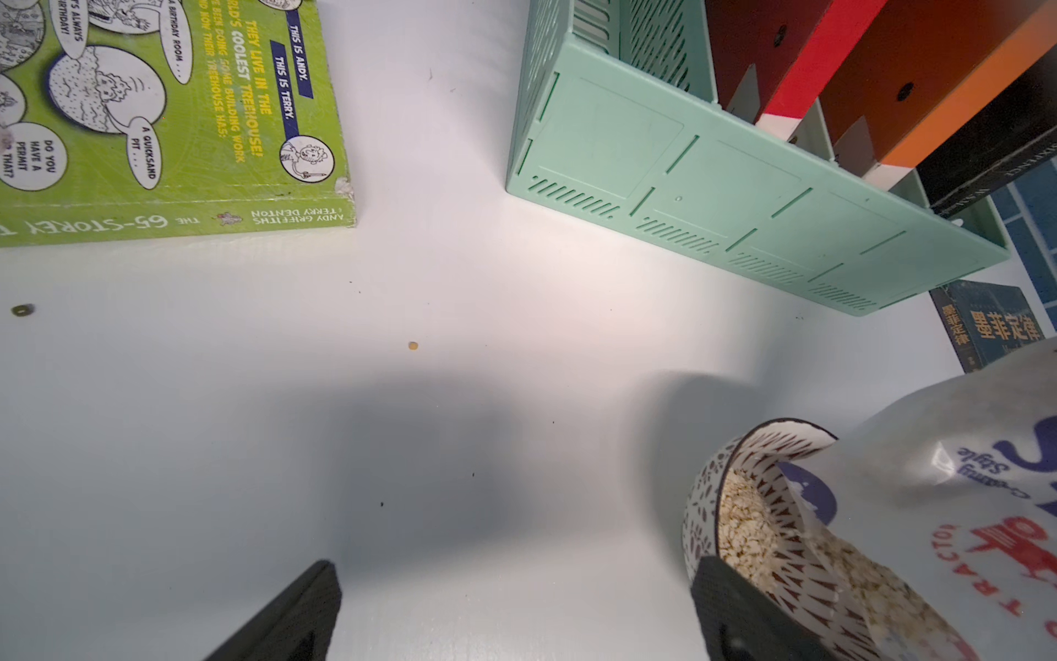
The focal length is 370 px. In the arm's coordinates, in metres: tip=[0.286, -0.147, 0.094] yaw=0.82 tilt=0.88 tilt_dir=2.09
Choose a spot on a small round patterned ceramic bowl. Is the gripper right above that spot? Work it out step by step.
Small round patterned ceramic bowl: at (805, 595)
Going straight down, the gripper lands at: (456, 537)
Error right in the image ≈ 0.169 m
Error up in the image ≈ -0.027 m
Image right, in the arm's axes = (cos(yaw), sin(yaw)) = (cos(0.82), sin(0.82)) = (0.682, 0.731)
Image up, in the arm's axes = (-sin(yaw), cos(yaw)) = (-0.731, 0.682)
Move = error right × image right + error up × image up = 0.169 × (0.682, 0.731) + (-0.027) × (-0.731, 0.682) = (0.135, 0.105) m
New position = tip + move = (0.286, -0.147) + (0.135, 0.105) = (0.421, -0.042) m
Distance to move = √(0.135² + 0.105²) = 0.171 m
Lined up (within 0.02 m)? 0.171 ≥ 0.02, so no
